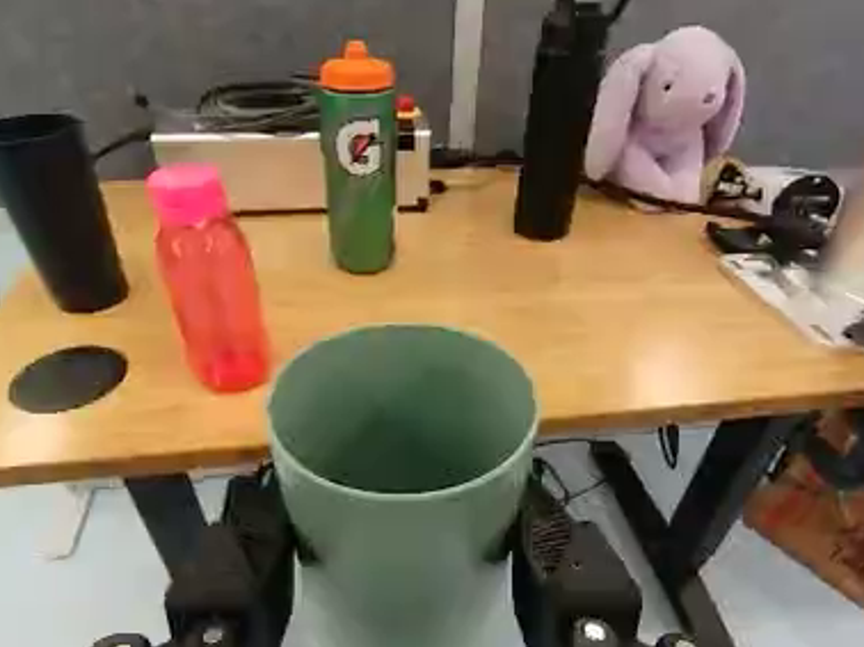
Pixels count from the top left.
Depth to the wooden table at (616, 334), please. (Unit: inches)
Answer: It's about 20.8 inches away.
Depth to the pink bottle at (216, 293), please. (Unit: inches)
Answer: It's about 15.6 inches away.
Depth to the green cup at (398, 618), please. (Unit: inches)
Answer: It's about 6.2 inches away.
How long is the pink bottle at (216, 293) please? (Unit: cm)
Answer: Around 17.2 centimeters, longest side.
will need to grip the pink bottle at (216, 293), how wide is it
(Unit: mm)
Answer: Maybe 65 millimeters.
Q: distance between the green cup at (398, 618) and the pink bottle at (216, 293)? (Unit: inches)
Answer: I'd say 12.1 inches.
